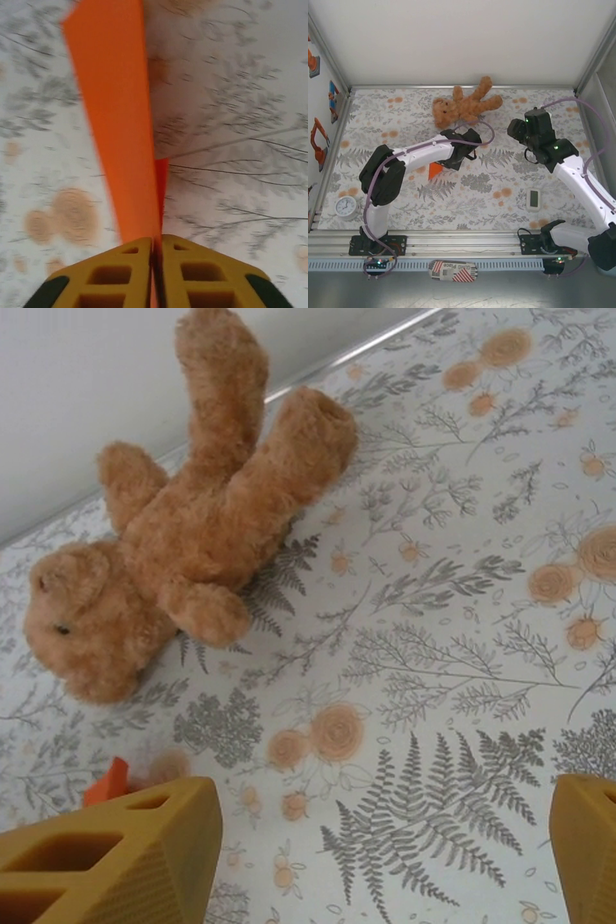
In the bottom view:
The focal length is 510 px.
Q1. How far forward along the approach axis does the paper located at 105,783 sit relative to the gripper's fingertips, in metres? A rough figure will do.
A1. Around 0.21 metres

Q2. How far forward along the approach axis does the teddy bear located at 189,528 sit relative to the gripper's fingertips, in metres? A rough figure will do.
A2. Around 0.29 metres

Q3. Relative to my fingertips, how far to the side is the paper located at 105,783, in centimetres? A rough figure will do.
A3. 21 centimetres left

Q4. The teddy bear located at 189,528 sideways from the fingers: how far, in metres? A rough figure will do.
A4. 0.14 metres left

